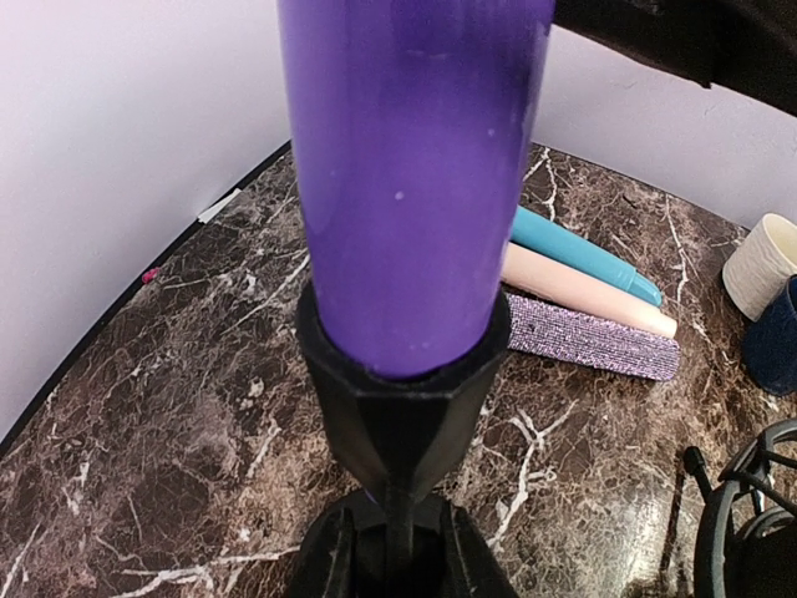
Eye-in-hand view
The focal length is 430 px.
<question>Is the glittery microphone at <546, 330> located on the left relative to the gripper in this image? Write 1 for yes and 0 for no.</question>
<answer>0</answer>
<question>how far in front of the tool tip is the glittery microphone at <546, 330>, along the approach
Tell me briefly.</question>
<answer>It's 19.9 centimetres.</answer>
